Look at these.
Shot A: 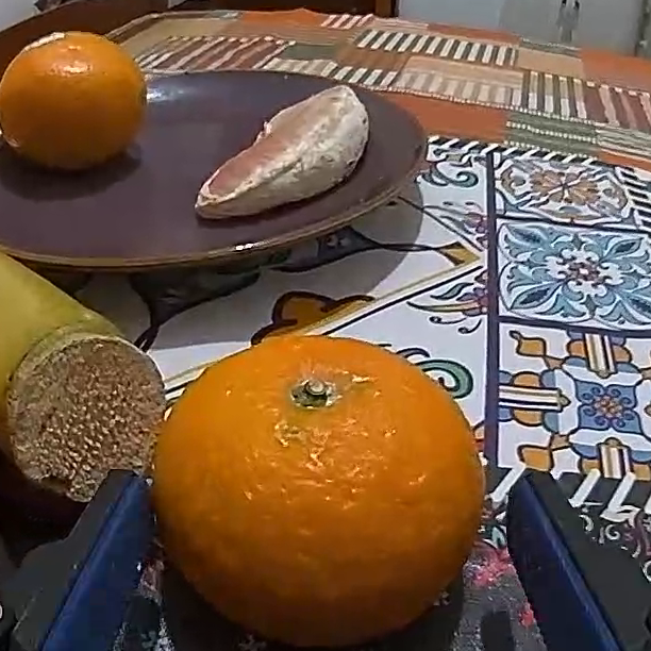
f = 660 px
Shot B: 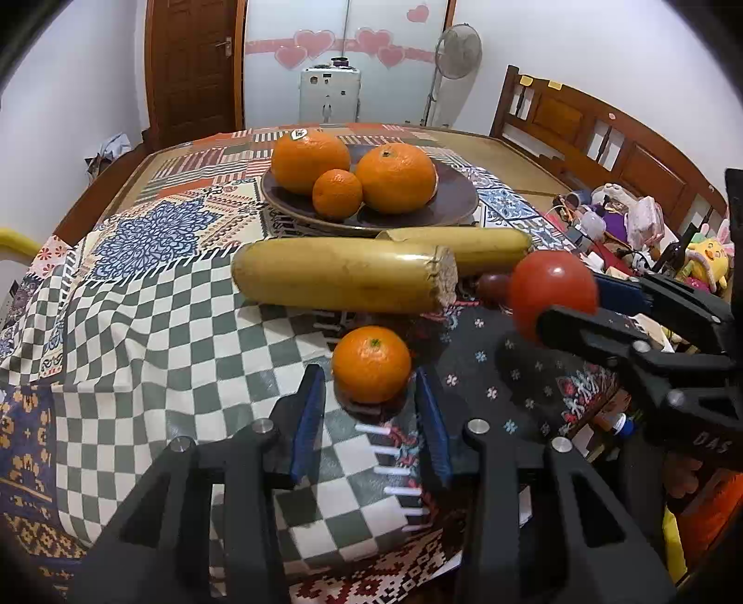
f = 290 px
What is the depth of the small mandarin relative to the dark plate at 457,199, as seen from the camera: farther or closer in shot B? Closer.
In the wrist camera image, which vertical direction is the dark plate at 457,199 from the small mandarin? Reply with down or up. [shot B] Up.
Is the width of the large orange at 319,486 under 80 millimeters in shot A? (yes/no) Yes.
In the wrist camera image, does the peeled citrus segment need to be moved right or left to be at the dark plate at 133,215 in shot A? Left.
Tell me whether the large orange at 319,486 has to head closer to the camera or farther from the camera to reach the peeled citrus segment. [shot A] Farther.
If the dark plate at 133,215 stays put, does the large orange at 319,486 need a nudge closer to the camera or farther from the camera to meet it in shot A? Farther.
